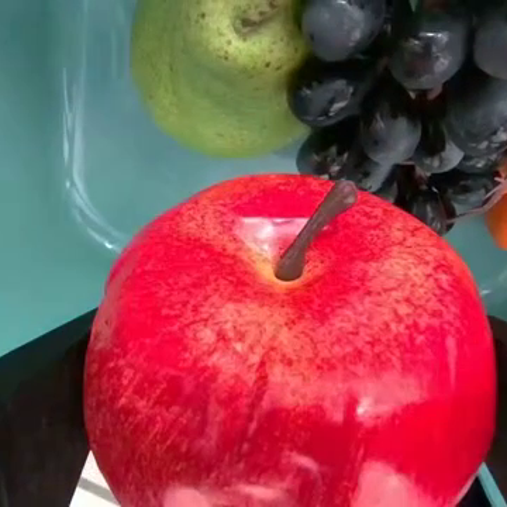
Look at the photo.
Does a band rising from the image's bottom edge touch the red apple at pixel (x=288, y=393) before it touches the pear at pixel (x=218, y=48)?
yes
If the rule is 'grab the pear at pixel (x=218, y=48) unless it is closer to the camera than the red apple at pixel (x=288, y=393)', should the pear at pixel (x=218, y=48) be grabbed?
yes
